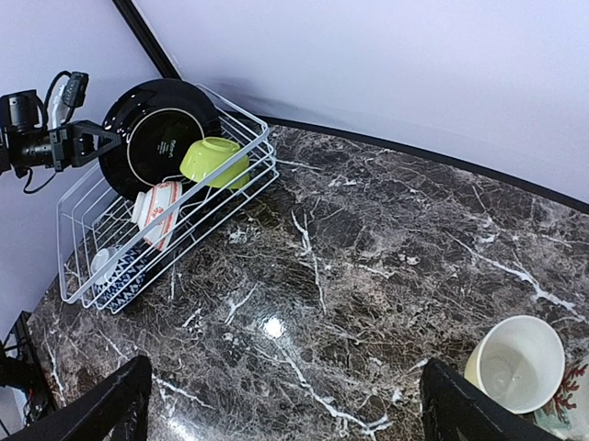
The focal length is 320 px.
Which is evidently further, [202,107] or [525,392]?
[202,107]

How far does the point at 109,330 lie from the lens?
46.4cm

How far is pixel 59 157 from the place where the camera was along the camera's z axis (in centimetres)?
36.7

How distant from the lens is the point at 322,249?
1.385 ft

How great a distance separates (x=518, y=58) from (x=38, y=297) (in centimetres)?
103.9

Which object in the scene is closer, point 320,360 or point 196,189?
point 320,360

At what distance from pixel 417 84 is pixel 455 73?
0.201 ft

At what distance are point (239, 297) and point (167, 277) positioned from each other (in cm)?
14.5

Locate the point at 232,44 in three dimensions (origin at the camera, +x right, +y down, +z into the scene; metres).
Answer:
(-0.102, -0.338, 0.532)

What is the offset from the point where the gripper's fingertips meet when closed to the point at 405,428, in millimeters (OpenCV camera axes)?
(124, 165, 170)

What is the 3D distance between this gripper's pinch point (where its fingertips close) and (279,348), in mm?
289

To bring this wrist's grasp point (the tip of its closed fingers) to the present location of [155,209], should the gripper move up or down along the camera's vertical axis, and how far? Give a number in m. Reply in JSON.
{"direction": "up", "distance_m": 0.069}

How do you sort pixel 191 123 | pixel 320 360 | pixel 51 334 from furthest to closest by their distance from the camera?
pixel 51 334 → pixel 191 123 → pixel 320 360

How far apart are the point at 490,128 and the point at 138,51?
766mm

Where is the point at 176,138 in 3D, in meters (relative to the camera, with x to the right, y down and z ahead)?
(-0.173, -0.131, 0.467)

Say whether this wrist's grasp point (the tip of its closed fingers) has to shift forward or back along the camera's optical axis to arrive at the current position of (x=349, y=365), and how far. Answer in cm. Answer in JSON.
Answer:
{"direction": "forward", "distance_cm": 23.1}

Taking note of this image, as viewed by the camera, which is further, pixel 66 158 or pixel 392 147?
pixel 392 147

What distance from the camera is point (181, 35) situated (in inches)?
23.00

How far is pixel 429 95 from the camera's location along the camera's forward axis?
38.8cm

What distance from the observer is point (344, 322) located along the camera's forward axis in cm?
35.7

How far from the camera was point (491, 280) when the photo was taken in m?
0.316

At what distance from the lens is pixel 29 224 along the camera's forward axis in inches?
22.28

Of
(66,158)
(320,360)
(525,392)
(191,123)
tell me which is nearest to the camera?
(525,392)

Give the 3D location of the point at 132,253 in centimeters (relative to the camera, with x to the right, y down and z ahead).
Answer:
(-25.0, 5.2, 47.3)

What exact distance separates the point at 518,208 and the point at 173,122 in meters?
0.518

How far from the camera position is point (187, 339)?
1.346 feet

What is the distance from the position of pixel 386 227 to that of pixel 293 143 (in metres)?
0.248
